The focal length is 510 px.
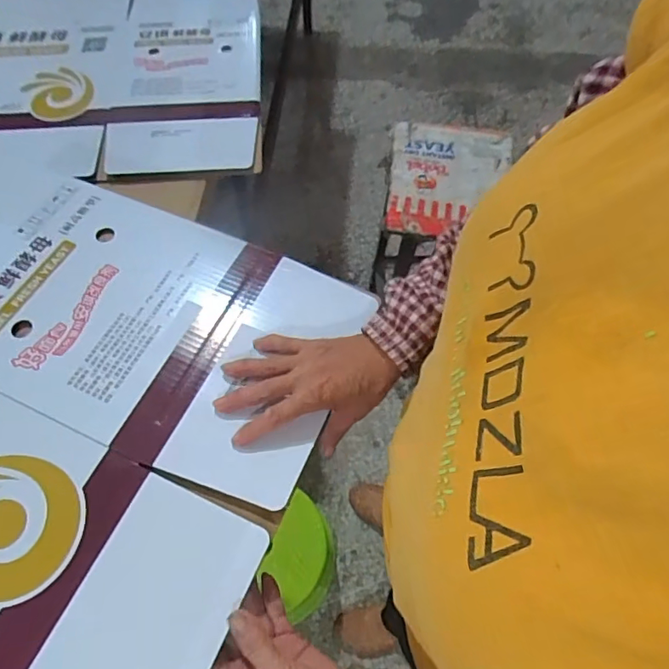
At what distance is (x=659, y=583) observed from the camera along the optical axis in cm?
12.2

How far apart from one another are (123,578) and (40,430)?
0.485ft

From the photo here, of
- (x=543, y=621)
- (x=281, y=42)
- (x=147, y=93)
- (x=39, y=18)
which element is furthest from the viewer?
(x=281, y=42)

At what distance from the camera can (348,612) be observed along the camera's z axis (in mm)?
1094

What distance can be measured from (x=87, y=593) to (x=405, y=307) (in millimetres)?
329

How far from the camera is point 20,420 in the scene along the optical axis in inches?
16.88

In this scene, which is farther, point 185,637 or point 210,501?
point 210,501

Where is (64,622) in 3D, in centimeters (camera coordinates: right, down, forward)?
(-19.9, 21.2, 35.9)

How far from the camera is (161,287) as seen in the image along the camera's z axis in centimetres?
50.4

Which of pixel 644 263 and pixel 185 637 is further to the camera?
pixel 185 637

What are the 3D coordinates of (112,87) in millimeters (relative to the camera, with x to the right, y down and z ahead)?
(-382, -424, 845)

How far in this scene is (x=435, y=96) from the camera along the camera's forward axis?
1.878 metres

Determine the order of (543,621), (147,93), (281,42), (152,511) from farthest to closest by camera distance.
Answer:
1. (281,42)
2. (147,93)
3. (152,511)
4. (543,621)

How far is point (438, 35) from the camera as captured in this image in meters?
2.059

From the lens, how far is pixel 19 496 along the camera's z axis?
1.301 ft

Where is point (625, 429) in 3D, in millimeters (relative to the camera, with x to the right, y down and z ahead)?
(76, 25, 137)

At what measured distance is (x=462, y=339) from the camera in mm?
220

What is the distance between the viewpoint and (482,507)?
17.1 centimetres

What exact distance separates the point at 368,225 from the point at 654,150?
149.5 centimetres

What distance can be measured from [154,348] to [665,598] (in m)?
0.431

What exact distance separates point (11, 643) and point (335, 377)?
304mm

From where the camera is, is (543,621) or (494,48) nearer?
(543,621)

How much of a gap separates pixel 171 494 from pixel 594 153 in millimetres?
372
